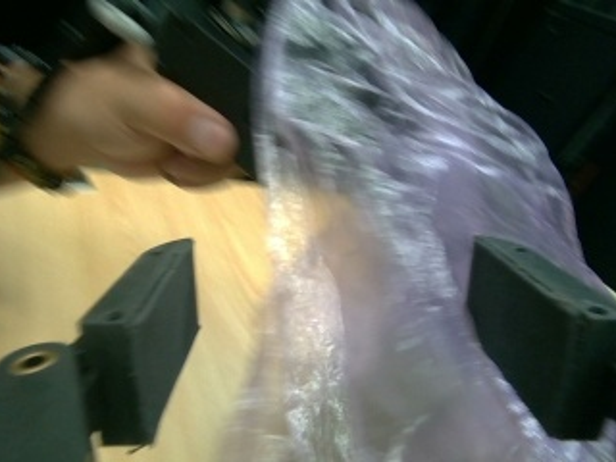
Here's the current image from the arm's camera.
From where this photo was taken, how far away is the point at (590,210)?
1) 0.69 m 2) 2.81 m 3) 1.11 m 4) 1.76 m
4) 1.76 m
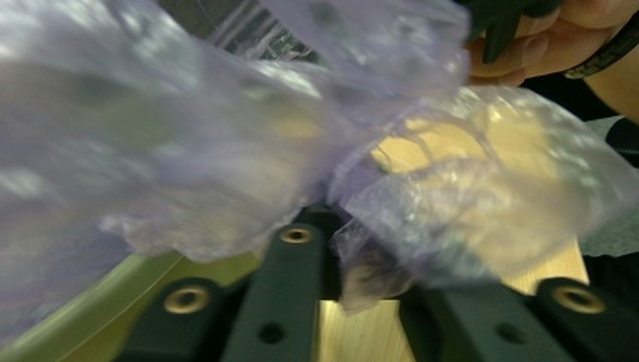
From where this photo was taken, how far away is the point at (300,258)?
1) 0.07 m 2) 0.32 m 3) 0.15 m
1) 0.07 m
